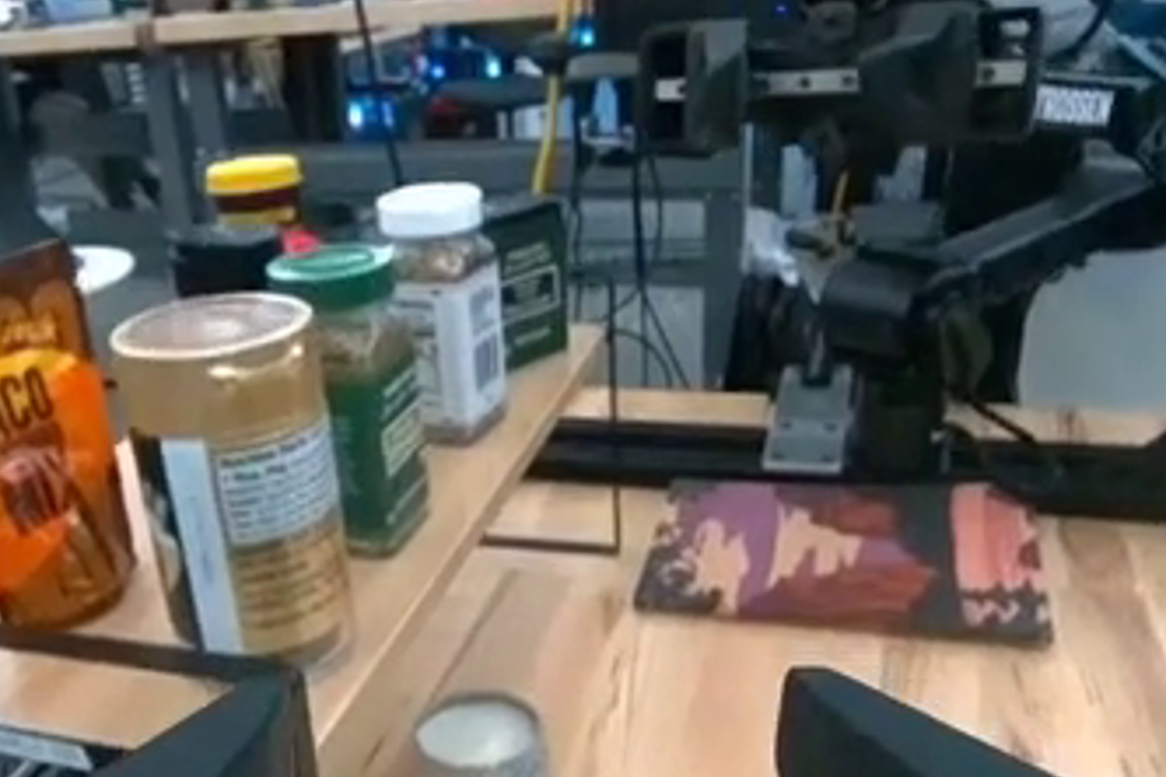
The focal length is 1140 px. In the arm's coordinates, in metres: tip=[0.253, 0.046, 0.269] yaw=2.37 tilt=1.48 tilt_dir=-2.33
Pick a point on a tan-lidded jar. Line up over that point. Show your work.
Tan-lidded jar: at (229, 470)
Spot straight below the gripper: below the image
Error right in the image ~ -0.074 m
Error up in the image ~ 0.198 m
Image right, in the arm's axes = (cos(yaw), sin(yaw)) = (cos(2.37), sin(2.37)) = (-0.717, 0.697)
Image up, in the arm's axes = (-sin(yaw), cos(yaw)) = (-0.697, -0.717)
Move = error right * image right + error up * image up = -0.074 * (-0.717, 0.697) + 0.198 * (-0.697, -0.717) = (-0.085, -0.194) m
Goal = tip + move = (0.253, 0.046) + (-0.085, -0.194) = (0.168, -0.148) m
Length of the move = sqrt((-0.085)**2 + (-0.194)**2) = 0.212 m
Lined up before the move (within 0.02 m)? 0.212 >= 0.02, so no
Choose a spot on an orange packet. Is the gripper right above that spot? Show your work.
Orange packet: at (12, 453)
Spot straight below the gripper: below the image
Error right in the image ~ -0.160 m
Error up in the image ~ 0.262 m
Image right, in the arm's axes = (cos(yaw), sin(yaw)) = (cos(2.37), sin(2.37)) = (-0.717, 0.697)
Image up, in the arm's axes = (-sin(yaw), cos(yaw)) = (-0.697, -0.717)
Move = error right * image right + error up * image up = -0.160 * (-0.717, 0.697) + 0.262 * (-0.697, -0.717) = (-0.068, -0.299) m
Goal = tip + move = (0.253, 0.046) + (-0.068, -0.299) = (0.185, -0.253) m
Length of the move = sqrt((-0.068)**2 + (-0.299)**2) = 0.307 m
Lined up (within 0.02 m)? 0.307 >= 0.02, so no
